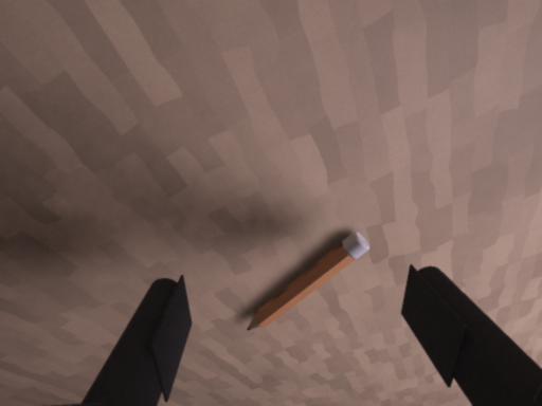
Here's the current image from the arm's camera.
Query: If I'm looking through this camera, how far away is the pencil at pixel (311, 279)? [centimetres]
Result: 14.2
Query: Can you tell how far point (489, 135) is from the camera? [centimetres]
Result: 11.3
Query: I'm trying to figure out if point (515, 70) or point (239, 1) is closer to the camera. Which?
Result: point (239, 1)
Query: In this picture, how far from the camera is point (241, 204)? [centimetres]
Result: 11.8
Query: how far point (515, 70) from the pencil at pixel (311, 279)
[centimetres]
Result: 12.0
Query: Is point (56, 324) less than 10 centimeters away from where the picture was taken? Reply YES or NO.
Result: NO.
